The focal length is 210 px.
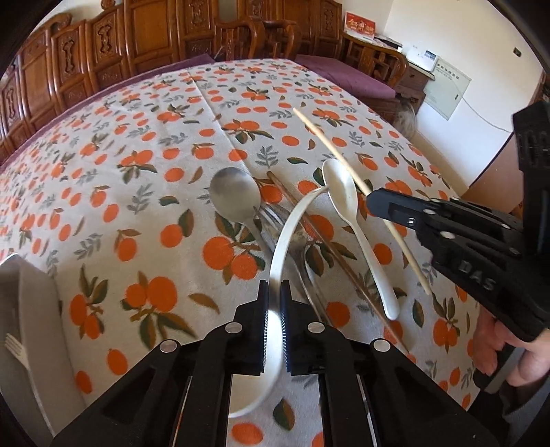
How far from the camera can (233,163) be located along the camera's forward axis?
204 mm

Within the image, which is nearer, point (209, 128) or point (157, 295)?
point (157, 295)

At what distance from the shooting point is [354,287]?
15.4 centimetres

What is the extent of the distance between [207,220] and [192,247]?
2.7 cm

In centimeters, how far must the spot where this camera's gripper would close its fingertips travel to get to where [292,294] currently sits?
2.2

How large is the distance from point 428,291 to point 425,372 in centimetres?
7.8

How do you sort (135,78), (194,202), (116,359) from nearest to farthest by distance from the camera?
1. (116,359)
2. (194,202)
3. (135,78)

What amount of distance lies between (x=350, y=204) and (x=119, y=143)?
29.9 cm

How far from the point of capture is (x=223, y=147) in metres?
0.217

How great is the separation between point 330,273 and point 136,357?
0.526 ft

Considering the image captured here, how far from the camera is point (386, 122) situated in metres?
0.314

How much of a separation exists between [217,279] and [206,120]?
0.709 feet

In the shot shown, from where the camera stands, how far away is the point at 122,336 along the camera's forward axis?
112 mm

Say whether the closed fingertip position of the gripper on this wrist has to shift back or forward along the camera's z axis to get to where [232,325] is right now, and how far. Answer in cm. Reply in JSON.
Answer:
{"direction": "back", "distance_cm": 5.1}

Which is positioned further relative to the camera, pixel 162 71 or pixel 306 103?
pixel 162 71

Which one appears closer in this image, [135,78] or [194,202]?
[194,202]

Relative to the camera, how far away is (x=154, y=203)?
0.171m

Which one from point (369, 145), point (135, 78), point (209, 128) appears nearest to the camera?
point (209, 128)

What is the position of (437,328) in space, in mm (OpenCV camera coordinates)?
(153, 89, 140)

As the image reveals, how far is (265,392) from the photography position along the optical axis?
0.109m

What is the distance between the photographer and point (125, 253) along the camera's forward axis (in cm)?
14.4

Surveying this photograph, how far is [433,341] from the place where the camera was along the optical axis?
0.438 feet

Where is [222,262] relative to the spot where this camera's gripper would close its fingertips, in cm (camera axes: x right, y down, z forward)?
(-3.9, -1.4, 2.2)

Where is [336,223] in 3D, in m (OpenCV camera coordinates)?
(0.055, -0.009, 0.182)

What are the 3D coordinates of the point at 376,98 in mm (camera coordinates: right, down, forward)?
(472, -626, 745)

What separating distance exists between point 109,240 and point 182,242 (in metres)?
0.076

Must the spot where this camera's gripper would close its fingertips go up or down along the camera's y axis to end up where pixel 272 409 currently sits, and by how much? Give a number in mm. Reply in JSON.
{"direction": "down", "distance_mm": 81}
